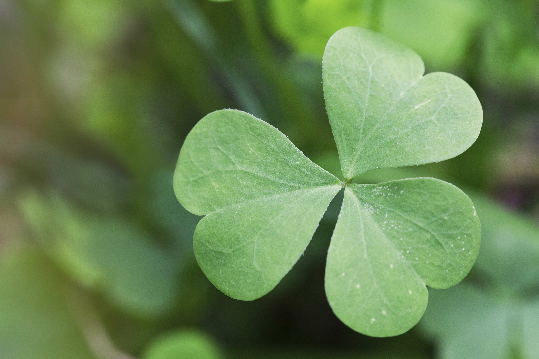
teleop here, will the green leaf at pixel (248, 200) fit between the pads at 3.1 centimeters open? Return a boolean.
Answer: true
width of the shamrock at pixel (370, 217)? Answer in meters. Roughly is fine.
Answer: 0.03 meters
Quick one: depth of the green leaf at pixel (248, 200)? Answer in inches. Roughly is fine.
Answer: 2 inches
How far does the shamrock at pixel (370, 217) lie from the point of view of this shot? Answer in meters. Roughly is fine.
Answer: 0.06 meters
